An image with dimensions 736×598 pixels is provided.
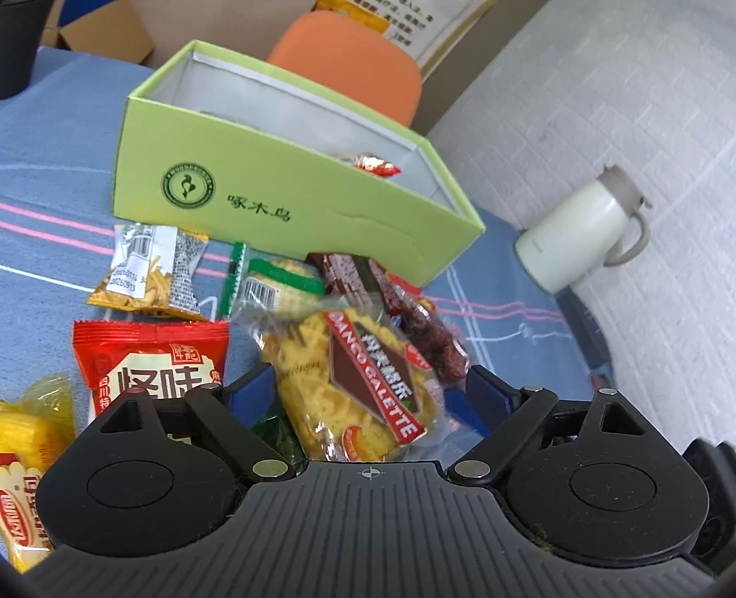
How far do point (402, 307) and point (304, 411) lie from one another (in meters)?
0.13

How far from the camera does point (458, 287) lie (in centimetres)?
38.5

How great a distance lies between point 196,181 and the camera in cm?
18.3

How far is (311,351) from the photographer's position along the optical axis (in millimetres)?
156

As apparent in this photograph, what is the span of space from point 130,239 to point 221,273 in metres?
0.07

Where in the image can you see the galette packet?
(363,382)

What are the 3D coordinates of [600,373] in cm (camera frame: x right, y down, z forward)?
(40.1, 14.9, 50.3)

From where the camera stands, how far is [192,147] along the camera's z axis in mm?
166

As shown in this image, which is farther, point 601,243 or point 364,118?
point 601,243

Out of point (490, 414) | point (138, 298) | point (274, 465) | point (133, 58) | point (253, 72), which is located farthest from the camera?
point (133, 58)

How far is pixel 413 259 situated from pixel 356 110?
17.3cm

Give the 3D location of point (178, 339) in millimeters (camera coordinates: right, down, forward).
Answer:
(-89, 22, 136)

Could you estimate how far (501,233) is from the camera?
606mm

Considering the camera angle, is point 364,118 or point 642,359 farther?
point 642,359

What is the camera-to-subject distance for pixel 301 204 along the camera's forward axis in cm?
22.0

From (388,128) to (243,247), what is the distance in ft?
0.73

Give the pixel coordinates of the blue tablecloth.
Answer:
[47,192]

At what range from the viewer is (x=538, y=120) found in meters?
0.74

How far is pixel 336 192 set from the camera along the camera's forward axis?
0.720 ft

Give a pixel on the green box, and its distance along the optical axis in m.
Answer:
(277,198), 0.211 m
